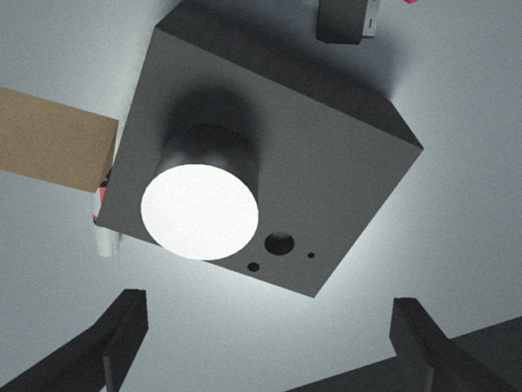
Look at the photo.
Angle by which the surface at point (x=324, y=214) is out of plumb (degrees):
90
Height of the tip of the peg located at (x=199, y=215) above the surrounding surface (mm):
43
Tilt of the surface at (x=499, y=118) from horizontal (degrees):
0
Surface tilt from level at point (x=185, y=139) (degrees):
90
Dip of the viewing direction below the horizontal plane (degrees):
57
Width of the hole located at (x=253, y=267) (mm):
8
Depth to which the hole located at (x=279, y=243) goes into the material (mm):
12
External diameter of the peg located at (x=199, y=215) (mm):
53
